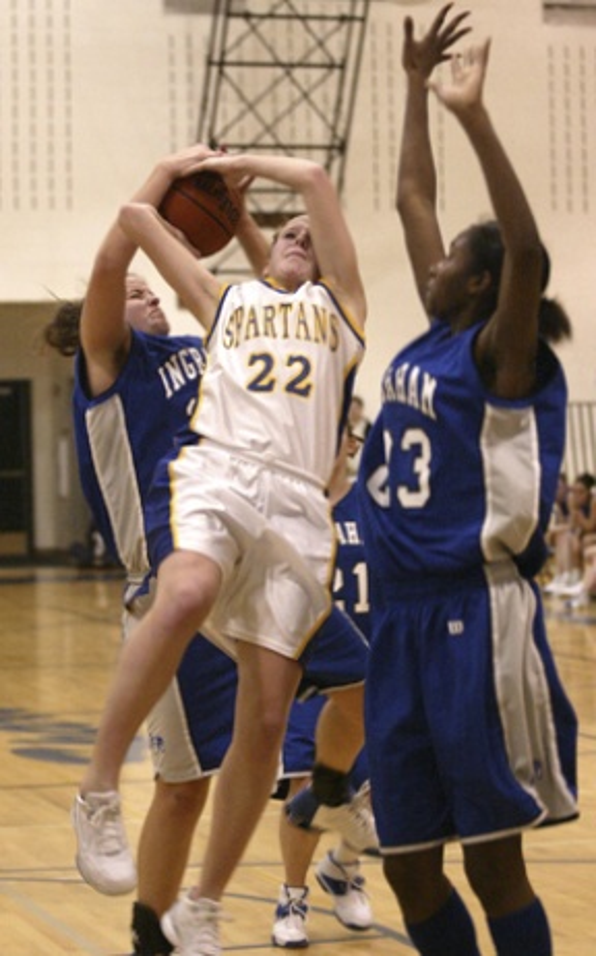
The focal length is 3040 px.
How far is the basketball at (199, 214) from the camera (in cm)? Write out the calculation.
Opposite edges: (176, 179), (231, 241)
True span ≈ 20.5 cm
Apparent span = sqrt((231 - 176)^2 + (241 - 179)^2) = 83 px
Depth = focal length * true span / apparent span = 3040 * 20.5 / 83 = 750.8 cm
